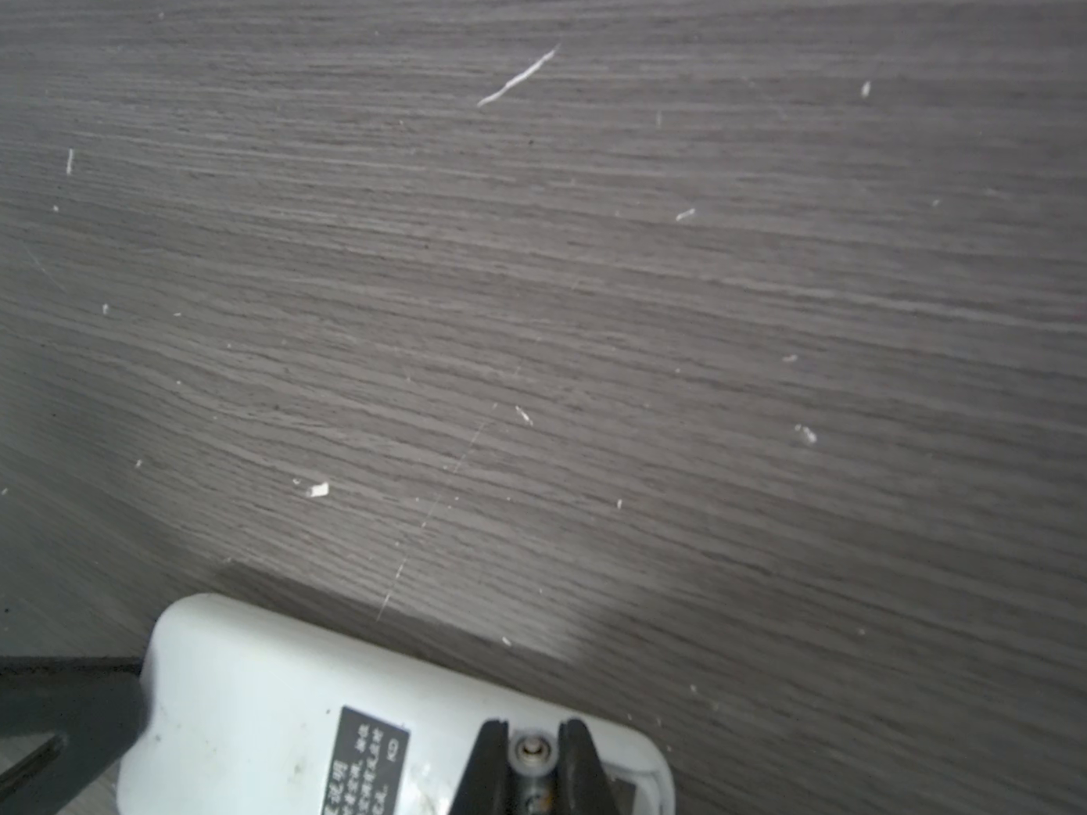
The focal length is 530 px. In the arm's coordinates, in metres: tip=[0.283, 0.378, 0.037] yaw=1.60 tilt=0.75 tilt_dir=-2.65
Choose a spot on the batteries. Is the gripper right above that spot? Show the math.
Batteries: at (531, 755)
Going straight down, the gripper lands at: (552, 727)
Error right in the image ≈ 0.005 m (as if seen from straight overhead; perspective puts the point's pixel left of the landing spot)
Error up in the image ≈ 0.003 m
Image right, in the arm's axes = (cos(yaw), sin(yaw)) = (cos(1.60), sin(1.60)) = (-0.029, 1.000)
Image up, in the arm's axes = (-sin(yaw), cos(yaw)) = (-1.000, -0.029)
Move = error right · image right + error up · image up = 0.005 · (-0.029, 1.000) + 0.003 · (-1.000, -0.029) = (-0.003, 0.005) m
Goal = tip + move = (0.283, 0.378) + (-0.003, 0.005) = (0.280, 0.383) m
Distance to move = √((-0.003)² + 0.005²) = 0.006 m
Lined up (within 0.02 m)? 0.006 < 0.02, so yes
